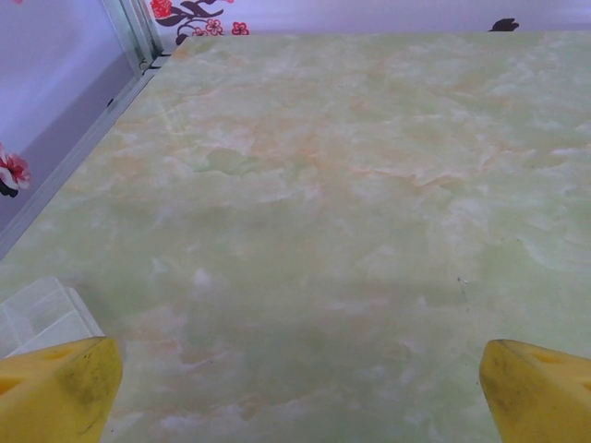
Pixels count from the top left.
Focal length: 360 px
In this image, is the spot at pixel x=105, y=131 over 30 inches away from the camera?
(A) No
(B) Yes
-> (A) No
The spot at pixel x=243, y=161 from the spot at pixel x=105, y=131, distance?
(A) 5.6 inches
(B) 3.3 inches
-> (A) 5.6 inches
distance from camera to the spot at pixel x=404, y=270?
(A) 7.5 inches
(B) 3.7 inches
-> (A) 7.5 inches
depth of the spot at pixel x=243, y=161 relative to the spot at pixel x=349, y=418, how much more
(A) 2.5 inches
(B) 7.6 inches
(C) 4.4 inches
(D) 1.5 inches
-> (C) 4.4 inches
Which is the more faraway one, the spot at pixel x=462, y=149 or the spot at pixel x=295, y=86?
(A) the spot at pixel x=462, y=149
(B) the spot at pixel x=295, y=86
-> (B) the spot at pixel x=295, y=86
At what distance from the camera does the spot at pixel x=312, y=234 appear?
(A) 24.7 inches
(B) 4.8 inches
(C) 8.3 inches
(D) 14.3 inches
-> (C) 8.3 inches
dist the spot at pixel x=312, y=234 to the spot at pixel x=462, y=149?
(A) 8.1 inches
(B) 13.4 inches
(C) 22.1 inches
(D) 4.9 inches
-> (D) 4.9 inches
